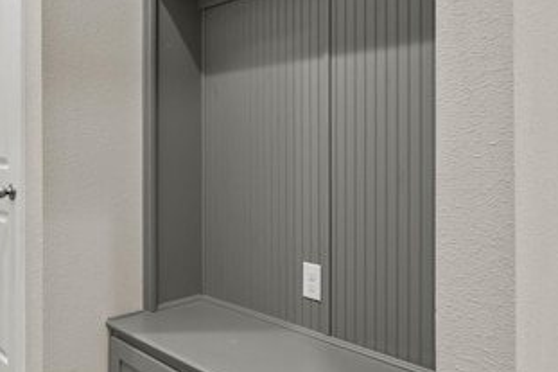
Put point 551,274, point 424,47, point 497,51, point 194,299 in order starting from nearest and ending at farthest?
1. point 497,51
2. point 551,274
3. point 424,47
4. point 194,299

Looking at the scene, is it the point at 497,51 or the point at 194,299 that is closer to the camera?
the point at 497,51

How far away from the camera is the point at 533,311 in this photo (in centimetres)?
83

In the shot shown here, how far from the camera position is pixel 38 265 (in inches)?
69.0

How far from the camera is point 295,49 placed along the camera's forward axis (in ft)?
5.92

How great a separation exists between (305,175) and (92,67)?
0.85m

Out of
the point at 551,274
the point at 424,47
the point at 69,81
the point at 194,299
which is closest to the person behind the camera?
the point at 551,274

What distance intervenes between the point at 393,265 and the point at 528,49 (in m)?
0.92

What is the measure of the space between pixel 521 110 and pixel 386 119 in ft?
2.68

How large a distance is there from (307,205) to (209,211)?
0.51 meters

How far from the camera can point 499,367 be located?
80 cm

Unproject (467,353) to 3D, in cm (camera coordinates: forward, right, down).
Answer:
(83, 28, 24)

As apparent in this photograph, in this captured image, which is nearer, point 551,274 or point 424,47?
point 551,274

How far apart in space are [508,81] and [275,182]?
1.20 meters

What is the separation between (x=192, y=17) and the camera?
209 centimetres

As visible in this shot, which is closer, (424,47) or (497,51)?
(497,51)

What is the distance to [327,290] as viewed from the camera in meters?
1.77

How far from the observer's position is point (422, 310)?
1.54 m

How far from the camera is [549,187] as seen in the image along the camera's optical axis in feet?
2.87

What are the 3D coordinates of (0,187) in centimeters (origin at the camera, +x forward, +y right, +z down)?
(198, -107, 0)

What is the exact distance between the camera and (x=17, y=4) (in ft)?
5.91

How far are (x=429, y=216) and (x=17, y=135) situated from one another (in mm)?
1414

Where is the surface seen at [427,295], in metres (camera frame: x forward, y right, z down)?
(1.53, 0.40, 0.30)
